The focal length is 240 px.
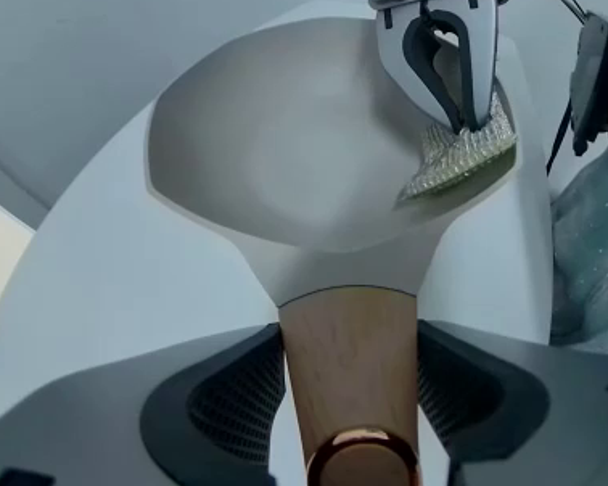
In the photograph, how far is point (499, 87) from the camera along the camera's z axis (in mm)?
122

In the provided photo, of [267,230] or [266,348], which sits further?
[267,230]

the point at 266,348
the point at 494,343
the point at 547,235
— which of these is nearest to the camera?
the point at 494,343

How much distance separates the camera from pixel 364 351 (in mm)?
95

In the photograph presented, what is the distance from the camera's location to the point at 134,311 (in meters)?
0.226

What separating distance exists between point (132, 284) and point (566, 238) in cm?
42.2

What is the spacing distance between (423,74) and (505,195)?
153 mm

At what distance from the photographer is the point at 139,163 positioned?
1.019 feet

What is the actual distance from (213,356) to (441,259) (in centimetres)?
17.7

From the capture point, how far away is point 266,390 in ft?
0.333

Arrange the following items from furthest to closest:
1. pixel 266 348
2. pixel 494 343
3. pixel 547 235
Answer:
pixel 547 235, pixel 266 348, pixel 494 343

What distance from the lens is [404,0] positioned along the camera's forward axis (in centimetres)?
10.9

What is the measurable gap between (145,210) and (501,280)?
0.377 meters

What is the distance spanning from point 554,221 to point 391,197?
0.179 meters

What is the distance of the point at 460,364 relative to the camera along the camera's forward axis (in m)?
0.067

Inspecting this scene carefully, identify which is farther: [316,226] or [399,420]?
[316,226]

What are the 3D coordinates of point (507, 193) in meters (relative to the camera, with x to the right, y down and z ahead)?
(0.206, -0.044, 0.192)

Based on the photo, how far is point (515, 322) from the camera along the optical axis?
0.152m

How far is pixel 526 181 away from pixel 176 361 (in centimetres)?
32.4

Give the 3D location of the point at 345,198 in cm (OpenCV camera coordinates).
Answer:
(3.8, -4.1, 21.9)

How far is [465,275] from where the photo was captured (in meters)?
0.175

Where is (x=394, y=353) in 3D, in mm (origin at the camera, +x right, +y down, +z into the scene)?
(36, 47, 94)
